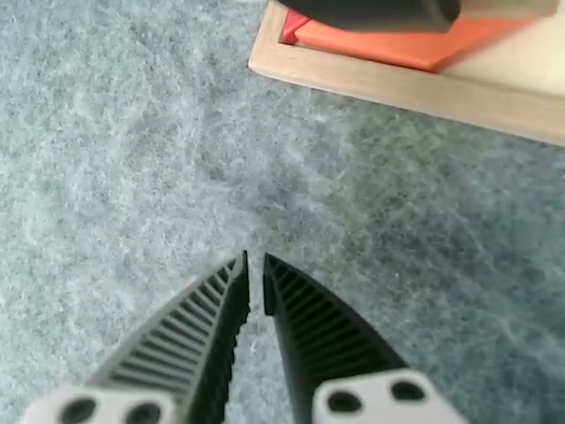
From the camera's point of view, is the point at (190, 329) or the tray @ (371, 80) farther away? The tray @ (371, 80)
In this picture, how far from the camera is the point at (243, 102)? 156mm
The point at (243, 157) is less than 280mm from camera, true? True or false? True
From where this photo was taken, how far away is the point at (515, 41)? 116mm
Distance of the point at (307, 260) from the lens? 142mm
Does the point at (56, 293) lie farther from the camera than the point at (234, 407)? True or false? True
